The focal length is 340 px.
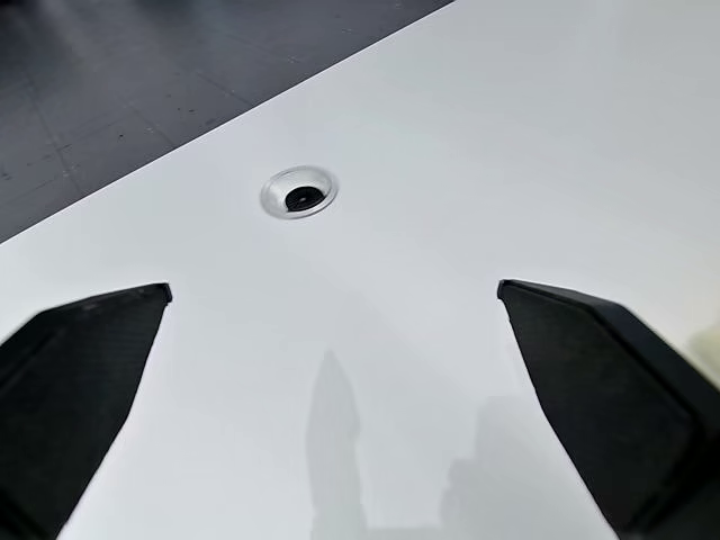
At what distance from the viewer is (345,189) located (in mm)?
274

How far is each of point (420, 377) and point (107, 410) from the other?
13.1 centimetres

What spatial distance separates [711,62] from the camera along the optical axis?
0.316 meters

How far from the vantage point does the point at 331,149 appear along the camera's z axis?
12.34 inches

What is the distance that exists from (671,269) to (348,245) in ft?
0.623

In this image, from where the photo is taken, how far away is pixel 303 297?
0.213 meters

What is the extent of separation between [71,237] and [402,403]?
30.2cm

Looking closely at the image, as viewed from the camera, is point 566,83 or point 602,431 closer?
point 602,431

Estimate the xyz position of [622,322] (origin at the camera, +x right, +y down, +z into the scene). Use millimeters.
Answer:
(48, 7, 63)

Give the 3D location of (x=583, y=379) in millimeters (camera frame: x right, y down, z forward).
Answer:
(44, 18, 68)

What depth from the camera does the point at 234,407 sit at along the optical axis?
0.578 ft

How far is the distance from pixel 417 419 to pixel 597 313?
0.113 metres

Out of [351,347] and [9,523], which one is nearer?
[9,523]

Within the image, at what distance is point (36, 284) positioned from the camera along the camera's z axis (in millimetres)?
253

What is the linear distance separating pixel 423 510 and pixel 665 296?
6.60 inches

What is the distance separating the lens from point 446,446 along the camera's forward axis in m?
0.152

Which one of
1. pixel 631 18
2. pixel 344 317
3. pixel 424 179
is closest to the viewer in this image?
pixel 344 317

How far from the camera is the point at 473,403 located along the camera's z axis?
16.1 cm

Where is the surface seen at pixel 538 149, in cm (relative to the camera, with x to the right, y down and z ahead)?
(14.1, -10.9, 27.0)

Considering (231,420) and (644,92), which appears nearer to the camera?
(231,420)

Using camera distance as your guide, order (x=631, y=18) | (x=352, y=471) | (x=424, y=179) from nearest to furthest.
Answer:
1. (x=352, y=471)
2. (x=424, y=179)
3. (x=631, y=18)

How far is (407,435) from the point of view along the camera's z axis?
156mm

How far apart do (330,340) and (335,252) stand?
6.7 cm
